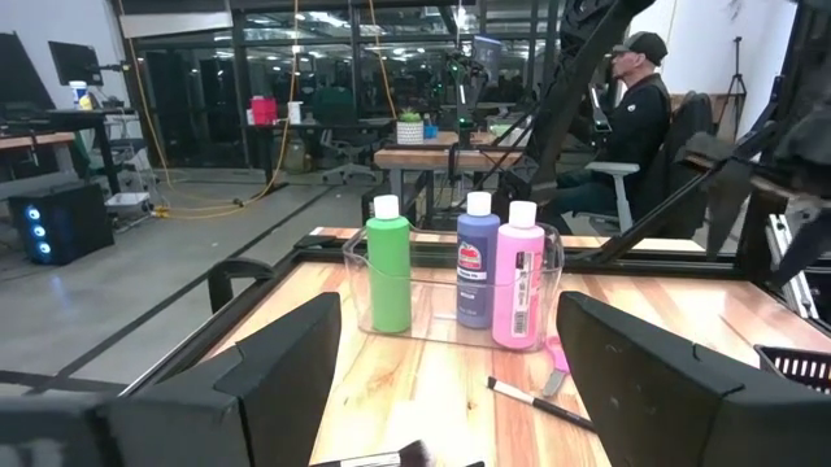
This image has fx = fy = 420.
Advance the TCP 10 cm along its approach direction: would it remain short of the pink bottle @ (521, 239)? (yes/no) Yes.
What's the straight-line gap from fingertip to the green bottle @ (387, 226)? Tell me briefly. roughly 36 cm
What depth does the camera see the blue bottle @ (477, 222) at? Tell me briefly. That's 47 cm.
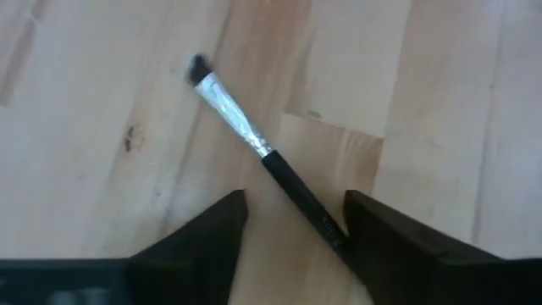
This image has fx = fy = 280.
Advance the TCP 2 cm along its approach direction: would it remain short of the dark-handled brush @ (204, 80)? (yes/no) No.
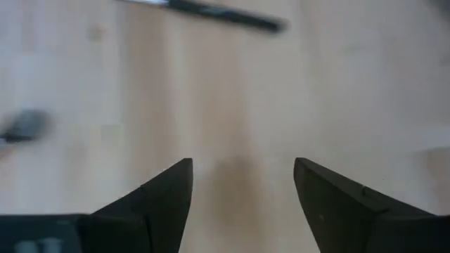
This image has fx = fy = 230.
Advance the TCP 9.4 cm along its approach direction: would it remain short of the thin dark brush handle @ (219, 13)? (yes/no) No.
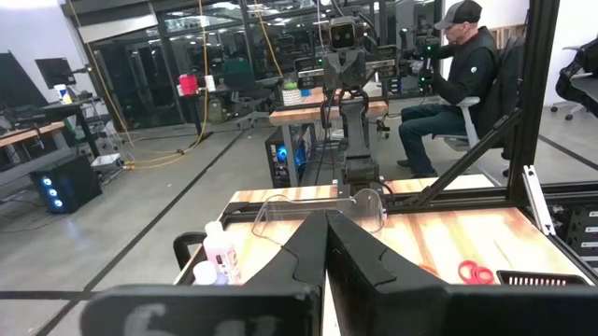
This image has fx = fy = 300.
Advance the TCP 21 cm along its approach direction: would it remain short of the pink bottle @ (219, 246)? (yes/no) Yes.
